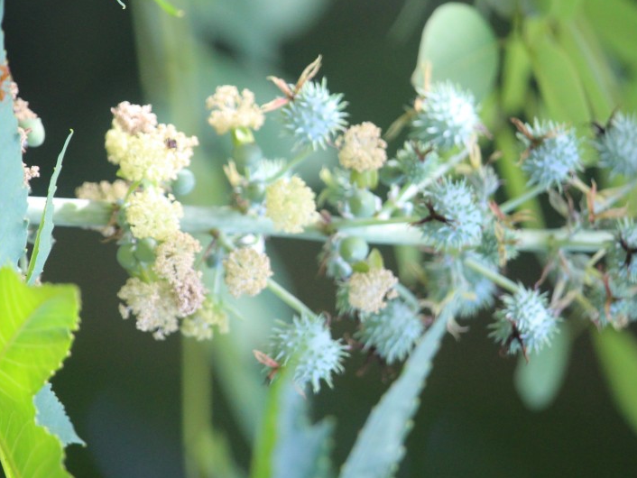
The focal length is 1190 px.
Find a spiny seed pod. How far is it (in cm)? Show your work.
Position in the image: (308, 349)
Edge pixels: (282, 321), (331, 384)
Apparent size = sqrt((331 - 282)^2 + (384 - 321)^2) = 80 px
True size ≈ 1.8 cm
Depth = focal length * true size / apparent size = 1190 * 1.8 / 80 = 26.8 cm
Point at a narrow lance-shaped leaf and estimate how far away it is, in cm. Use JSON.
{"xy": [5, 160], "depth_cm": 20.2}
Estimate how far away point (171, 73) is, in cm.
38.5
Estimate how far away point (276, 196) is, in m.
0.259
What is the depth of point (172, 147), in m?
0.250
